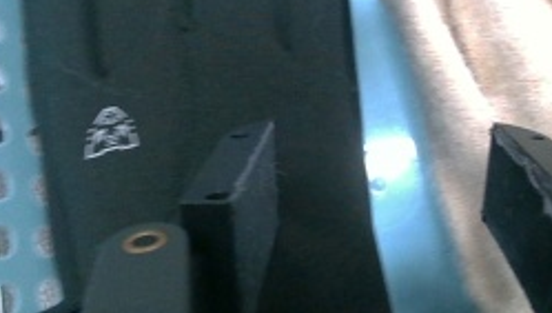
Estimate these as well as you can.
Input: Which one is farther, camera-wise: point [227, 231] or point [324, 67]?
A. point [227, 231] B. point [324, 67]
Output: B
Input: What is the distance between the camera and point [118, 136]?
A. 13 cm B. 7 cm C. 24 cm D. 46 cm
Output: A
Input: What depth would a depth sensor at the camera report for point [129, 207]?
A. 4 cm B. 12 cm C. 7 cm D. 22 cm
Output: B
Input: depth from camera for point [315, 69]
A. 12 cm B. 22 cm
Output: A
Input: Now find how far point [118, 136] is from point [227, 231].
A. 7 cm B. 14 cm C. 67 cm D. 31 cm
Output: A
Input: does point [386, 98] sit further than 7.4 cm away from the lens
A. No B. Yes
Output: B
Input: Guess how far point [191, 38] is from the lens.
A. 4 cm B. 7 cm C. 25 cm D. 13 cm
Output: D
